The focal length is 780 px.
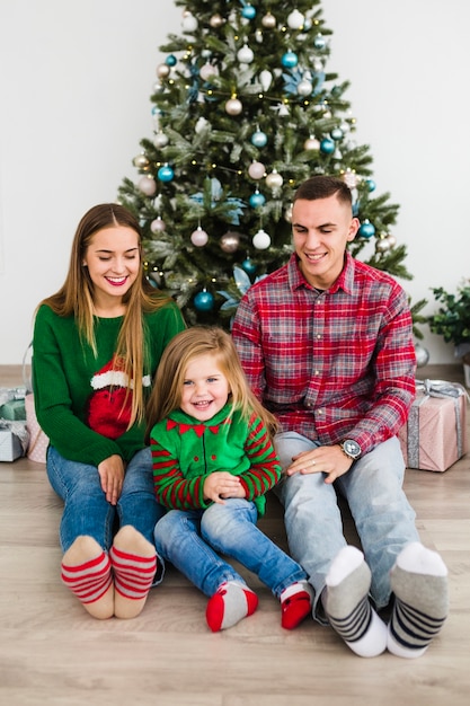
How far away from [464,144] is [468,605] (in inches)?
106

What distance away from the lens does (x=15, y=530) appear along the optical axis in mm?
2090

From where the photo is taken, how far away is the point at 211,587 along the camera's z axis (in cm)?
163

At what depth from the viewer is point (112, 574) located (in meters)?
1.70

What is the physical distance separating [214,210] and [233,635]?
1592mm

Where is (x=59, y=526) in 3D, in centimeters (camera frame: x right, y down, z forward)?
(-48, 47, 212)

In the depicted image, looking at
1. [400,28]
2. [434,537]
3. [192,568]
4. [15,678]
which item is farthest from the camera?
[400,28]

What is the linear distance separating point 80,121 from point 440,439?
2456mm

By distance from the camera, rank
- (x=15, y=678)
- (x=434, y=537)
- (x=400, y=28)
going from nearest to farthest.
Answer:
(x=15, y=678) → (x=434, y=537) → (x=400, y=28)

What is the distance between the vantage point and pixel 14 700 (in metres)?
1.35

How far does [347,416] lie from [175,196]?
1.24 metres

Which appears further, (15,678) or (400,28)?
(400,28)

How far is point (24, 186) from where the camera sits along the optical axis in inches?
155

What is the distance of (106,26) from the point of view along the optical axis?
12.4 feet

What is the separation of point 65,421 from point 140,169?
131cm

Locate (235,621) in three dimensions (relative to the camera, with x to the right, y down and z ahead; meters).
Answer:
(0.00, 0.55, 1.58)

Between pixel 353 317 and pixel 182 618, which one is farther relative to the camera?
pixel 353 317

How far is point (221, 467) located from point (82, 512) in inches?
13.4

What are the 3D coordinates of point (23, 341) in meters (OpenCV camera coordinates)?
(-1.11, -0.06, 4.09)

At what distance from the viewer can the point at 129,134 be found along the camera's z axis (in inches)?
153

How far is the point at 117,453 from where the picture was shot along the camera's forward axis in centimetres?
204

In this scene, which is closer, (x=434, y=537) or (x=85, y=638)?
(x=85, y=638)

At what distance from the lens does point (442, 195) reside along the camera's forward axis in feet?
12.5
